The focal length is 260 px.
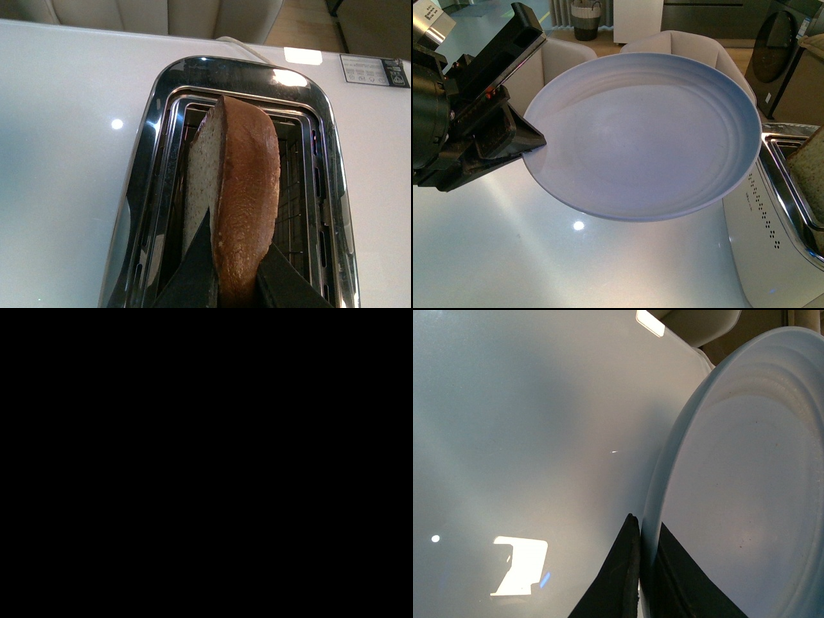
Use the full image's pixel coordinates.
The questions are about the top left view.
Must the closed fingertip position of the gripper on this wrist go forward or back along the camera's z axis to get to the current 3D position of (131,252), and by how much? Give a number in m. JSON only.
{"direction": "forward", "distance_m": 0.042}

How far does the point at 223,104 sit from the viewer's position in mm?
87

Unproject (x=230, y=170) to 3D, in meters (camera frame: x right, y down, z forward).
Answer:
(0.007, 0.004, 0.070)

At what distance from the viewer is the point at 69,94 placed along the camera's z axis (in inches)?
16.08

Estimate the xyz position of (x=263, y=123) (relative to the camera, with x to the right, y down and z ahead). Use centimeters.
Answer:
(1.9, -1.1, 8.2)

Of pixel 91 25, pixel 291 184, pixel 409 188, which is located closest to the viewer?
pixel 291 184

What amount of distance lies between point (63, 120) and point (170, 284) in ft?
1.302

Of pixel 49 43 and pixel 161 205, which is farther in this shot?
pixel 49 43

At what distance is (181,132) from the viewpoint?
0.182m

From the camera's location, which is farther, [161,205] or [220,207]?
[161,205]

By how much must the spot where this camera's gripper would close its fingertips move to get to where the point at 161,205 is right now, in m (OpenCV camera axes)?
(-0.035, 0.007, 0.057)

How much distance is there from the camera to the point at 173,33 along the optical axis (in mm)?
681

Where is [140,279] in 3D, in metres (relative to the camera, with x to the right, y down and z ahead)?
(-0.035, 0.067, 0.138)

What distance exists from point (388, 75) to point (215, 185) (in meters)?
0.582

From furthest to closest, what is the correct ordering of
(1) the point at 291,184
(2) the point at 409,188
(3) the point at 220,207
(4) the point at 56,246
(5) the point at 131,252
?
(2) the point at 409,188 > (4) the point at 56,246 > (1) the point at 291,184 > (5) the point at 131,252 > (3) the point at 220,207

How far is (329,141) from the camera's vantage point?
0.190m

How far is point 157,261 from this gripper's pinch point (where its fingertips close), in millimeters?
66

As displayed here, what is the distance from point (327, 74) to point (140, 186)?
18.21 inches

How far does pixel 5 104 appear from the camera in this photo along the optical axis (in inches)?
15.28

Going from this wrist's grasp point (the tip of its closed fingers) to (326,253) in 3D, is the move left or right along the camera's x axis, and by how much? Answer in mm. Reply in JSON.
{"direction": "right", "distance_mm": 66}

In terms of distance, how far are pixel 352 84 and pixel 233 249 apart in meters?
0.524

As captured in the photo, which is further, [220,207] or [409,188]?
[409,188]

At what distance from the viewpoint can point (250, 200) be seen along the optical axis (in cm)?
6.9

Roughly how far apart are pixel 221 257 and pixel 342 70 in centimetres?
54.1

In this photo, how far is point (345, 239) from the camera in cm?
15.8

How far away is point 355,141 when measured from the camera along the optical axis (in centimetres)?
43.2

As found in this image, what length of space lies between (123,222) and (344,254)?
0.134 metres
